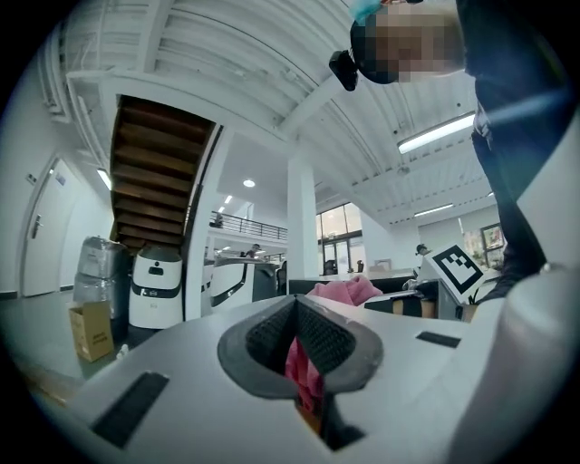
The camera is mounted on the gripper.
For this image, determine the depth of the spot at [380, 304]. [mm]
116
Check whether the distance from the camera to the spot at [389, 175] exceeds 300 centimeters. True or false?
False.
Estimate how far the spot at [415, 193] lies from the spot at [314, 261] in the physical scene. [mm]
3594
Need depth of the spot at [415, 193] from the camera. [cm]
283
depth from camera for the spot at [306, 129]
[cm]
155
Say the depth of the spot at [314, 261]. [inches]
51
